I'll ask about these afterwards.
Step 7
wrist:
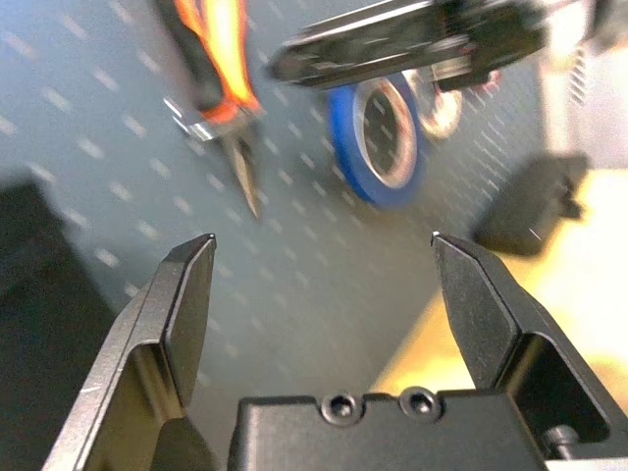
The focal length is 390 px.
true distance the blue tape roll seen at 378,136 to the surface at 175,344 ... 29.2 cm.
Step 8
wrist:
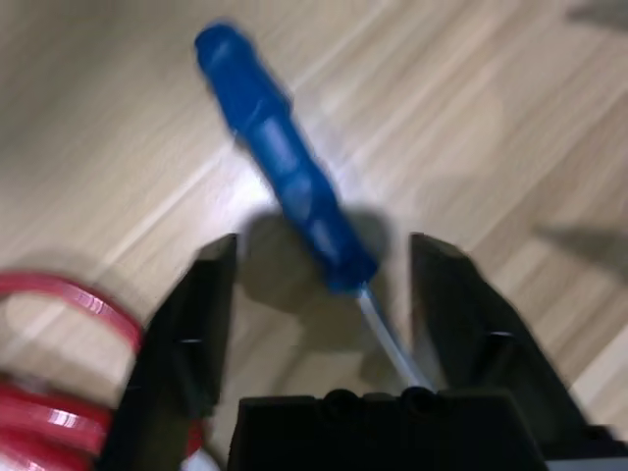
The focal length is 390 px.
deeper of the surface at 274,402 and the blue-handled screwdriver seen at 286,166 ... The blue-handled screwdriver seen at 286,166.
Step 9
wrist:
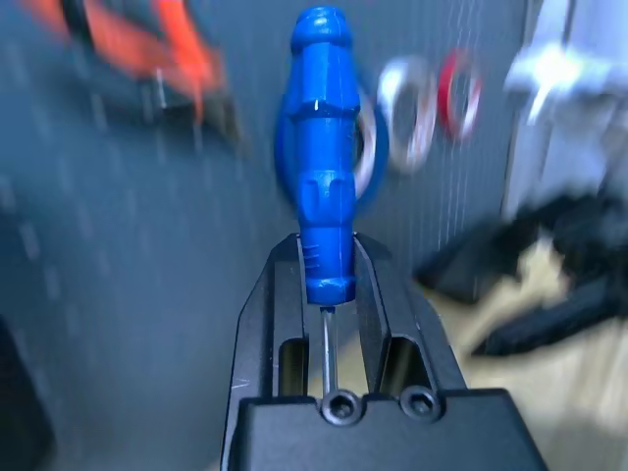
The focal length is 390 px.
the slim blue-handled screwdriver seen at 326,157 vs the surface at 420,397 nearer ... The surface at 420,397.
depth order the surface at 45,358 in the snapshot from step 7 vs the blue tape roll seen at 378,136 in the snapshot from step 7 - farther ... The blue tape roll seen at 378,136 in the snapshot from step 7.
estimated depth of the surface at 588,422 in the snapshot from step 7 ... 7.0 cm.
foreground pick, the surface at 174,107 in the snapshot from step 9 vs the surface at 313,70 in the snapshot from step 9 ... The surface at 313,70 in the snapshot from step 9.
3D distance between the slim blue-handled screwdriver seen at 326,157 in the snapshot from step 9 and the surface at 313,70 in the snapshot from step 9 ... 2.7 cm.
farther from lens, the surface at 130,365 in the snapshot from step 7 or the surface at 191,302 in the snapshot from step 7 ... The surface at 191,302 in the snapshot from step 7.
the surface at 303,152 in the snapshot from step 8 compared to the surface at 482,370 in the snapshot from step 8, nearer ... The surface at 482,370 in the snapshot from step 8.
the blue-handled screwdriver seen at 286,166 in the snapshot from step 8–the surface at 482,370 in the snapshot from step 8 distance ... 8.3 cm.
